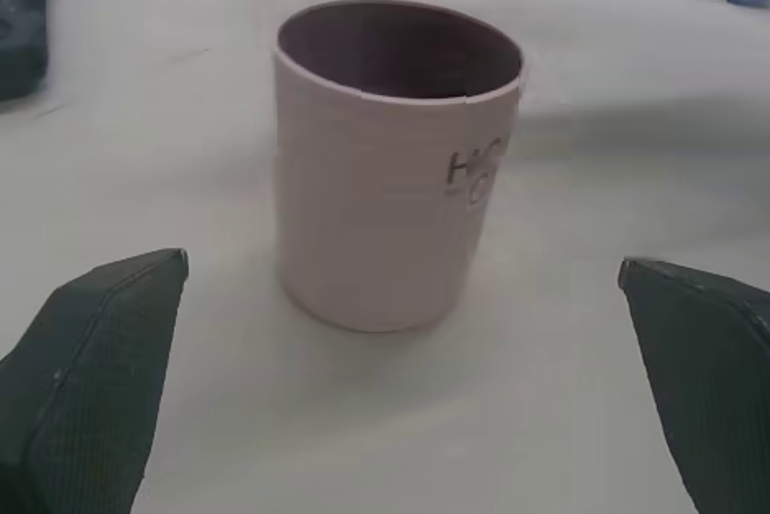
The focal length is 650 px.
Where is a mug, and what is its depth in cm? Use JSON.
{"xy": [399, 161], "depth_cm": 18.3}
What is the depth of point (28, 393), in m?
0.061
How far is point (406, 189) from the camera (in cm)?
19.0
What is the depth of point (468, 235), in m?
0.216
